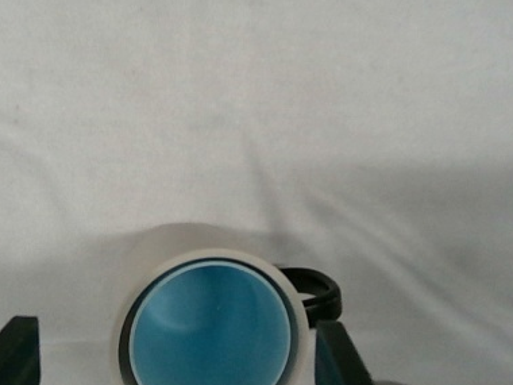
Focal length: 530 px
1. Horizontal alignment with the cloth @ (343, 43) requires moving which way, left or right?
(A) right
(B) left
(A)
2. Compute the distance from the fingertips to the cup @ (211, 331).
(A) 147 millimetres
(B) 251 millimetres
(A)
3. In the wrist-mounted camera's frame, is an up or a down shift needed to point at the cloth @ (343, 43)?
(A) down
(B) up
(B)
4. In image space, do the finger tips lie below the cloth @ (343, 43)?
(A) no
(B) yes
(B)
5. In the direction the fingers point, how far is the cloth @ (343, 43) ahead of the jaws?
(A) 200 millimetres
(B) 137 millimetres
(A)
